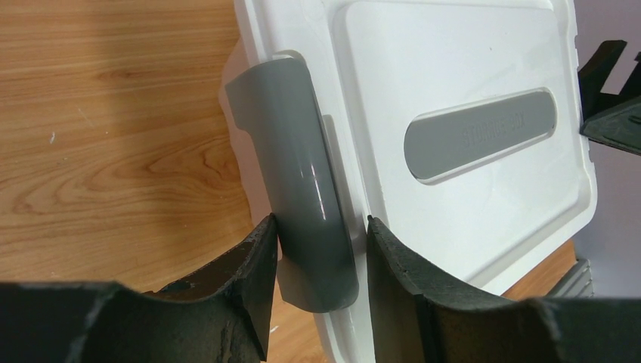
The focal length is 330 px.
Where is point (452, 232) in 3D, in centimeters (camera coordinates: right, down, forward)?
(6.9, 2.6, 17.9)

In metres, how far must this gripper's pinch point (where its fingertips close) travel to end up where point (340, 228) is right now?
0.02

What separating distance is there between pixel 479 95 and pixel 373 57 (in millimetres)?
84

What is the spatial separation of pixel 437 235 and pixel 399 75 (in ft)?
0.28

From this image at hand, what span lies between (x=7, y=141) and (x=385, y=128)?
224mm

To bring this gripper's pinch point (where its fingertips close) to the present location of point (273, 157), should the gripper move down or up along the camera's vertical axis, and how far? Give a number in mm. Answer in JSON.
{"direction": "up", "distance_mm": 28}

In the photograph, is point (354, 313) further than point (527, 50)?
No

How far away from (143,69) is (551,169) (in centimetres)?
30.9

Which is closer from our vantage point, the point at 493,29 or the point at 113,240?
the point at 493,29

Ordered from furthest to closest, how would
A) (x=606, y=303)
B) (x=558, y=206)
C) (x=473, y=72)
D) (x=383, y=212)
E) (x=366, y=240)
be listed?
(x=558, y=206) → (x=473, y=72) → (x=383, y=212) → (x=366, y=240) → (x=606, y=303)

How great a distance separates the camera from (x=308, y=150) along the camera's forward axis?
4.99 inches

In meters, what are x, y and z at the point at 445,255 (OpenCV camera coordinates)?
(0.064, 0.038, 0.176)

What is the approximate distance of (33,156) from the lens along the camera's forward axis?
0.20 meters

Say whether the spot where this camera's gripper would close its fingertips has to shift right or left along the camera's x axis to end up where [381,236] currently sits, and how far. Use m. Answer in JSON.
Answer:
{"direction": "right", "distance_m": 0.021}

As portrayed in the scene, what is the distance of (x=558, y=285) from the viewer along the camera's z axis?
1.915 ft

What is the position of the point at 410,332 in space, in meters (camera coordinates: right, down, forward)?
(0.017, 0.029, 0.065)

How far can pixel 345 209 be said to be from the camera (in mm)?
139

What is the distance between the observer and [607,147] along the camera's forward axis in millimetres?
554

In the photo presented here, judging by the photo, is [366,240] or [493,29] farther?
[493,29]

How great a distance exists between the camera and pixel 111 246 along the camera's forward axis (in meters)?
0.22

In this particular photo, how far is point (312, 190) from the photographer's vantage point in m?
0.13

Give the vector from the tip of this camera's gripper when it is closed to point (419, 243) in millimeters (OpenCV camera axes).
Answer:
(49, 12, 16)

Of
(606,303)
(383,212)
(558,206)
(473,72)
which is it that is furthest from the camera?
(558,206)

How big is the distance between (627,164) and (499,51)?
1.712 feet

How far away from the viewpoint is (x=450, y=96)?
0.18 meters

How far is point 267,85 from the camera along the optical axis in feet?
0.40

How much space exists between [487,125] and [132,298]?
0.681 ft
